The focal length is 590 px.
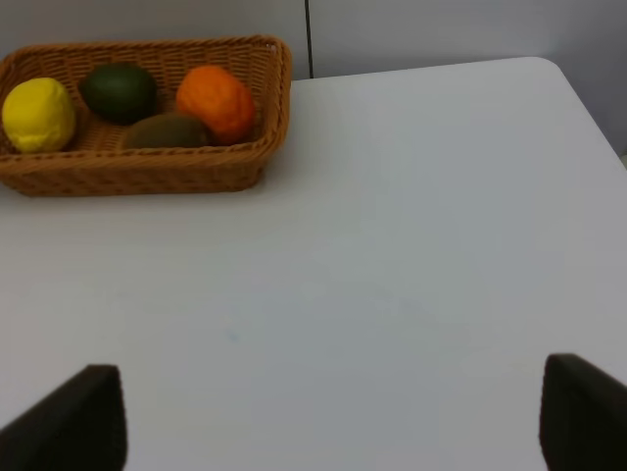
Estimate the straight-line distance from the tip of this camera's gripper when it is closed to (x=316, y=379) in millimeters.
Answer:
310

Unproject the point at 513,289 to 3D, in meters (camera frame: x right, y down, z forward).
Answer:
(0.159, 0.039, 0.466)

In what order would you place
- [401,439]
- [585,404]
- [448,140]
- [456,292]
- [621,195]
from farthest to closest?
[448,140] → [621,195] → [456,292] → [401,439] → [585,404]

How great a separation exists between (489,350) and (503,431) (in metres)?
0.061

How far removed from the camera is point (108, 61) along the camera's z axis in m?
0.632

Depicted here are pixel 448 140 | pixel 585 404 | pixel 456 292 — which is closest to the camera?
pixel 585 404

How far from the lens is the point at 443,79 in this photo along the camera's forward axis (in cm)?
67.8

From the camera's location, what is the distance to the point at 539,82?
2.169ft

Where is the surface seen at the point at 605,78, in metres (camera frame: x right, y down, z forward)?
(0.368, -0.200, 0.744)

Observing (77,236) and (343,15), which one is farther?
(343,15)

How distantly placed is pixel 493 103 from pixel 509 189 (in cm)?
13.9

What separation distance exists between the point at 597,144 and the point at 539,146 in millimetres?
55

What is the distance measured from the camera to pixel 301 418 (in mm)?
403

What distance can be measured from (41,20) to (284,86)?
1.022 feet

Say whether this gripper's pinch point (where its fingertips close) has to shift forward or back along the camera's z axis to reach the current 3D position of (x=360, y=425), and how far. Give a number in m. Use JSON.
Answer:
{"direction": "forward", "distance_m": 0.277}

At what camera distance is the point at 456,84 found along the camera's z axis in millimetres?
668

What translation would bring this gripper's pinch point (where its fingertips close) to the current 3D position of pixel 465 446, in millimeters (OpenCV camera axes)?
(95, 102, 263)

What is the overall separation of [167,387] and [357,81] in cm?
41.9

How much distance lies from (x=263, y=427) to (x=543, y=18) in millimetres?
559

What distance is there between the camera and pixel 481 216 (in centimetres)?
52.4

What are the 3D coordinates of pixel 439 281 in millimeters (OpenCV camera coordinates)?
(103, 33, 476)

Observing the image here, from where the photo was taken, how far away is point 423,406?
40.3 cm

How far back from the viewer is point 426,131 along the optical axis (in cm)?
61.3

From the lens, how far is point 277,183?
1.876 feet

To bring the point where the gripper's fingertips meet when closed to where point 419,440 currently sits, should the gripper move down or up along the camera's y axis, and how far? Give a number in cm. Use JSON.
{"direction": "down", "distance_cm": 10.0}

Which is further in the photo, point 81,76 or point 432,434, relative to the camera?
point 81,76

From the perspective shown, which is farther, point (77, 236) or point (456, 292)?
point (77, 236)
